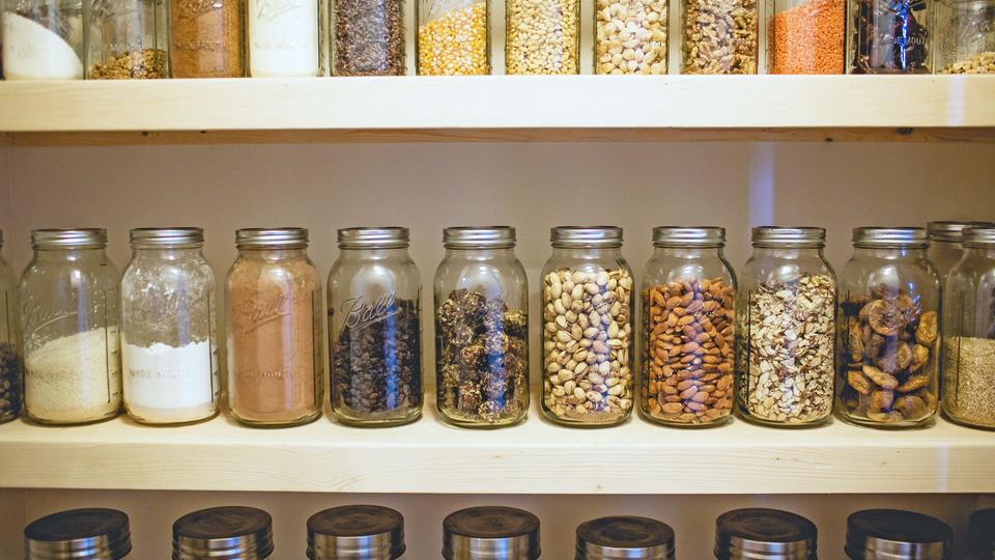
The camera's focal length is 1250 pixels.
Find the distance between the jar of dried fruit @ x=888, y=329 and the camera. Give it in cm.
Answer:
I'd estimate 146.0cm.
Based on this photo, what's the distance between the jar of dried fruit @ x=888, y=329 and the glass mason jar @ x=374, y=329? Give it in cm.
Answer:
About 60.1cm apart.
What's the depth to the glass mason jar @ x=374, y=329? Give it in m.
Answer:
About 1.480m from the camera.
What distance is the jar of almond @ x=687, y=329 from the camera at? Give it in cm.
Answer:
It's roughly 146.2cm from the lens.
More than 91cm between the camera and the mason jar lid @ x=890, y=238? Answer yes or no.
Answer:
yes
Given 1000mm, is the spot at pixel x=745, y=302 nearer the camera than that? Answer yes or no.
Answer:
no
